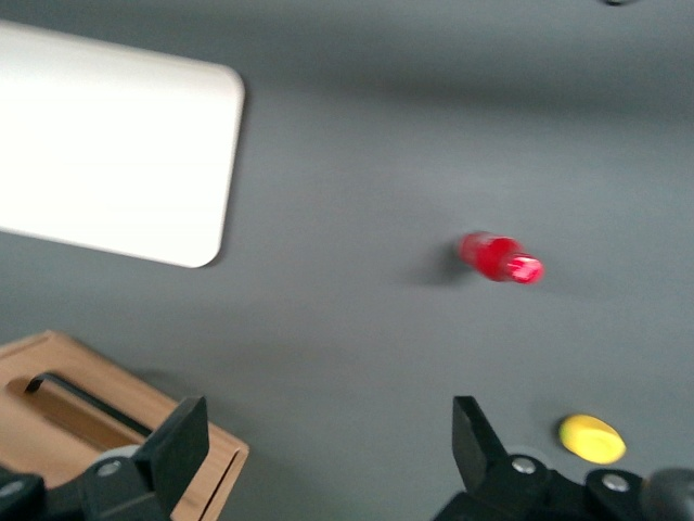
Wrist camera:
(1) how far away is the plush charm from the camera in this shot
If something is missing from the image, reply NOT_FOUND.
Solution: NOT_FOUND
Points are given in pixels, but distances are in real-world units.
(2) What's the straight distance from point (579, 335) over to point (554, 306)?
Solution: ~58 millimeters.
(3) Locate a bottle and estimate the distance from the camera (mm). If something is missing from the image, reply NOT_FOUND.
Solution: (499, 258), 426 millimeters
